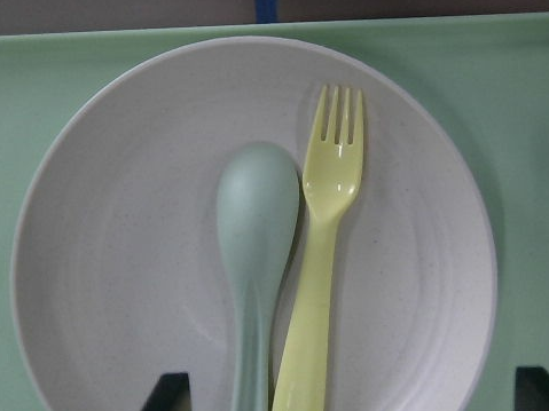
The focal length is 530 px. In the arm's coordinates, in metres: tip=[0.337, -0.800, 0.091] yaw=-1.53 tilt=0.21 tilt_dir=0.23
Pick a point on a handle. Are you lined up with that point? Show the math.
Handle: pixel (298, 406)
Spot straight below the gripper: (345, 336)
Offset right in the picture ≈ -0.021 m
Offset up in the picture ≈ -0.027 m
Picture right, in the arm's axes = (cos(yaw), sin(yaw)) = (cos(-1.53), sin(-1.53)) = (0.041, -0.999)
Picture up, in the arm's axes = (-sin(yaw), cos(yaw)) = (0.999, 0.041)
Move = offset right × picture right + offset up × picture up = -0.021 × (0.041, -0.999) + (-0.027) × (0.999, 0.041) = (-0.028, 0.020) m
Goal = tip + move = (0.337, -0.800) + (-0.028, 0.020) = (0.309, -0.780) m
Distance to move = √((-0.028)² + 0.020²) = 0.034 m
Lined up (within 0.02 m)? 0.034 ≥ 0.02, so no
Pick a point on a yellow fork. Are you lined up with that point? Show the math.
Yellow fork: pixel (334, 160)
Spot straight below the gripper: (345, 336)
Offset right in the picture ≈ -0.003 m
Offset up in the picture ≈ 0.079 m
Picture right, in the arm's axes = (cos(yaw), sin(yaw)) = (cos(-1.53), sin(-1.53)) = (0.041, -0.999)
Picture up, in the arm's axes = (-sin(yaw), cos(yaw)) = (0.999, 0.041)
Move = offset right × picture right + offset up × picture up = -0.003 × (0.041, -0.999) + 0.079 × (0.999, 0.041) = (0.079, 0.006) m
Goal = tip + move = (0.337, -0.800) + (0.079, 0.006) = (0.416, -0.794) m
Distance to move = √(0.079² + 0.006²) = 0.079 m
Lined up (within 0.02 m)? 0.079 ≥ 0.02, so no
